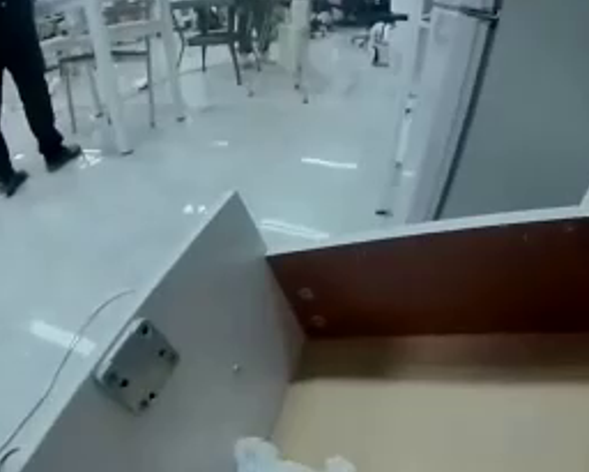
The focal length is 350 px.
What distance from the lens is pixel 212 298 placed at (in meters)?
0.216

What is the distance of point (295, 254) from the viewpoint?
26.1 cm

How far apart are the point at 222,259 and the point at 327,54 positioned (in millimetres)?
3882

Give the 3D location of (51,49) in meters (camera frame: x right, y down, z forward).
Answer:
(-1.138, -0.950, 1.430)

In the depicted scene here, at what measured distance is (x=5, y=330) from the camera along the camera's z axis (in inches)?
30.67

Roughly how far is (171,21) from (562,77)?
1.836 meters

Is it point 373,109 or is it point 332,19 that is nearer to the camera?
point 373,109

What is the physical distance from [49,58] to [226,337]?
2006 mm

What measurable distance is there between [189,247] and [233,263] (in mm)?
41

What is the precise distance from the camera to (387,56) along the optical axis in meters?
3.304

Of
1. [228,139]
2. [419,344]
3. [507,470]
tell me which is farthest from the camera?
[228,139]

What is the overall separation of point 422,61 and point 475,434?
3.305 ft

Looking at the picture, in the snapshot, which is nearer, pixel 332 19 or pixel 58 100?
pixel 58 100

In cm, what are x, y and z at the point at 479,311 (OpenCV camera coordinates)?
(13.6, 5.1, 23.4)

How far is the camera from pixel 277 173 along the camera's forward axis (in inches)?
57.83

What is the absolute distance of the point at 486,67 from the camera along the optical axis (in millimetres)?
477

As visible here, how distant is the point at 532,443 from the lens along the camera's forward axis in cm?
16.5

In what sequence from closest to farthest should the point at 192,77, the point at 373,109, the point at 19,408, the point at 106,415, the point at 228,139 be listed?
the point at 106,415, the point at 19,408, the point at 228,139, the point at 373,109, the point at 192,77

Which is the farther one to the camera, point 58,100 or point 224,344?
point 58,100

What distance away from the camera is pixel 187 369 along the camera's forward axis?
0.185 m

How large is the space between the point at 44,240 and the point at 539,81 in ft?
4.675

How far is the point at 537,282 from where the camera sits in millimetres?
205

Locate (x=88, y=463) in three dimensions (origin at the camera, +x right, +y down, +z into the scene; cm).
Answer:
(-9.3, 9.8, 11.9)
